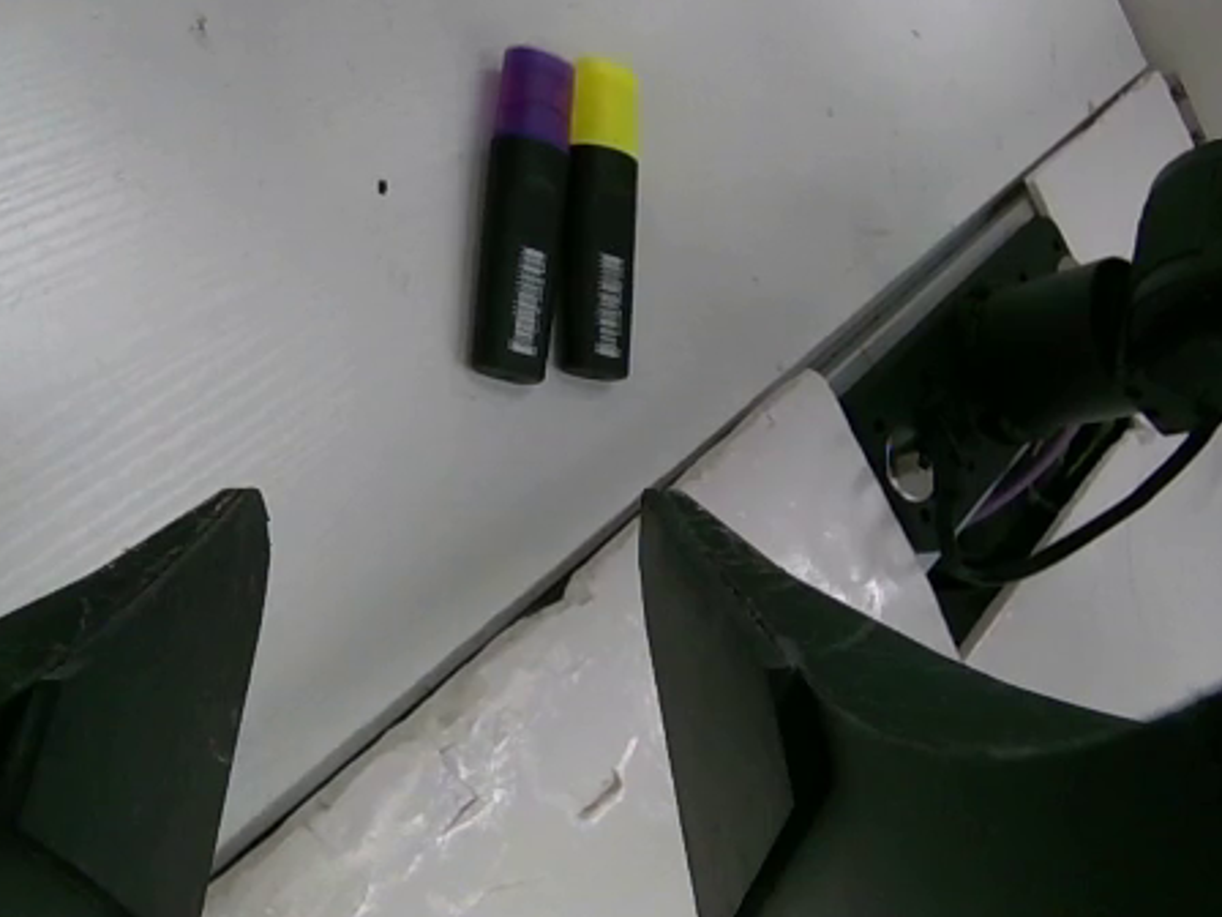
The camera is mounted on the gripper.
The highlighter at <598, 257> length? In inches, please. 4
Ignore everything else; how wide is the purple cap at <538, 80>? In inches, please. 1
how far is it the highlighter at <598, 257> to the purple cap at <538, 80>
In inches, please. 2
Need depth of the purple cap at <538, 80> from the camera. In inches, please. 13
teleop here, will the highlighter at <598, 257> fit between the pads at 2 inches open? yes
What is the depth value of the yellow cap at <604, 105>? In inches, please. 14
